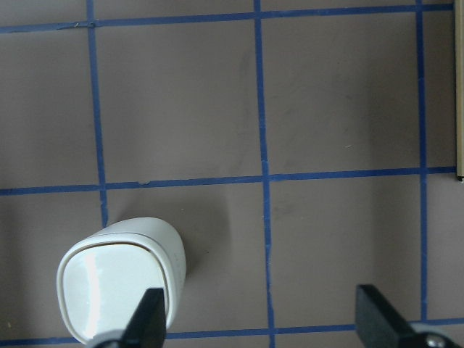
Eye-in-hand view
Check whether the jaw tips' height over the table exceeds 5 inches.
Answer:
yes
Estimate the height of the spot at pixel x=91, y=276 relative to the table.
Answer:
5.2 inches
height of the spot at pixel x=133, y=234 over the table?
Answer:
4.9 inches
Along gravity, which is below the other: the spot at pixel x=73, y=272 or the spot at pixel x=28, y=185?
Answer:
the spot at pixel x=28, y=185
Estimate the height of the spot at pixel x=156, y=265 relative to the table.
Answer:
5.1 inches
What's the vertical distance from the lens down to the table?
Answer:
19.0 inches
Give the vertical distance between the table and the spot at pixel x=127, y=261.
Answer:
5.2 inches
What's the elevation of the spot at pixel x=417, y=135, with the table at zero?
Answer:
0.0 inches
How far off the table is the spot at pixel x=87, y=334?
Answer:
5.0 inches
